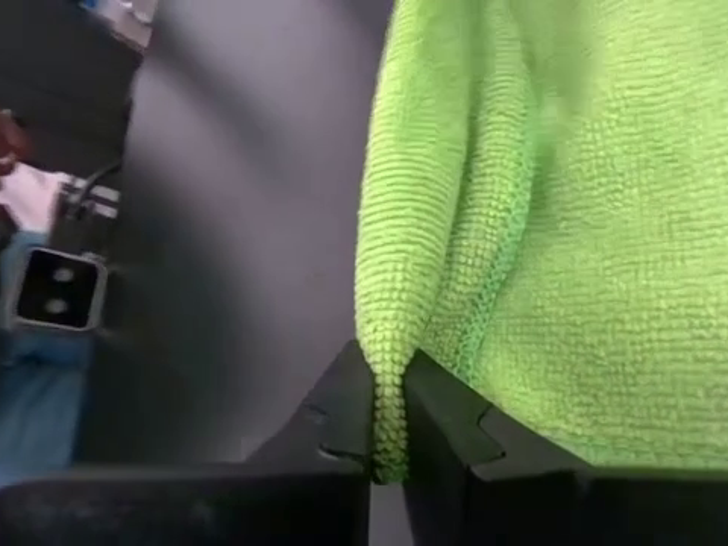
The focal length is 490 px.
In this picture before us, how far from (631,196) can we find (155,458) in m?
0.21

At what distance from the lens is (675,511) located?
0.04 meters

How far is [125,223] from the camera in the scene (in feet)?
0.94

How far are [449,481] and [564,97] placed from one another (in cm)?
10.0

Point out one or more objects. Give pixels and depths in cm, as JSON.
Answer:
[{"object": "towel", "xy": [611, 241], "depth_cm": 10.9}]

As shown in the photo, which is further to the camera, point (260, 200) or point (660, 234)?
point (260, 200)

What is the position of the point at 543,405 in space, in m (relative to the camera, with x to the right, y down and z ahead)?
(0.038, 0.028, 0.106)

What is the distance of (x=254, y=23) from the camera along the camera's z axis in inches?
9.06

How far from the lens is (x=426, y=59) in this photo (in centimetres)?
12.2

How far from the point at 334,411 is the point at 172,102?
26.0cm

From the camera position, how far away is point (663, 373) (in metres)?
0.10

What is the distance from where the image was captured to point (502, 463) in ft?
0.19

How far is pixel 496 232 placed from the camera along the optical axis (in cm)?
11.3

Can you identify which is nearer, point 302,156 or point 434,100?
point 434,100

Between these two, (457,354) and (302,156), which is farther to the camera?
(302,156)

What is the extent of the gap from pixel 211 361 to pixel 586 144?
0.509ft

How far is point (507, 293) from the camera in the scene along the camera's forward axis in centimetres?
11.9

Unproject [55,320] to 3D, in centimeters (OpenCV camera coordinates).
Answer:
(-17.7, 2.7, 27.0)
